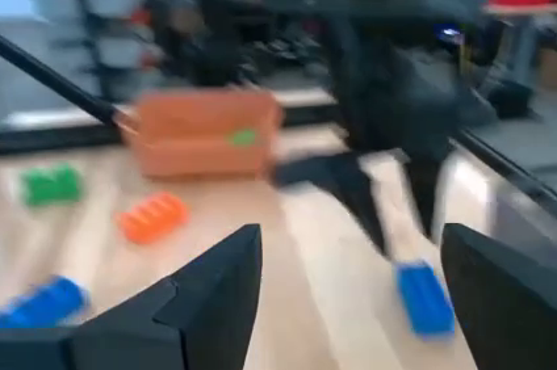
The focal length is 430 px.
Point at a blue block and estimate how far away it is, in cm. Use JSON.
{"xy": [428, 307], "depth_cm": 34.1}
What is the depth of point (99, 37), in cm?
222.9
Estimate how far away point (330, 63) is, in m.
0.30
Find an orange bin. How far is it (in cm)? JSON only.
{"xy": [183, 125], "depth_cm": 61.5}
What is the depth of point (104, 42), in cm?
225.5
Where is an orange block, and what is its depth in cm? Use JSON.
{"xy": [154, 218], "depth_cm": 45.1}
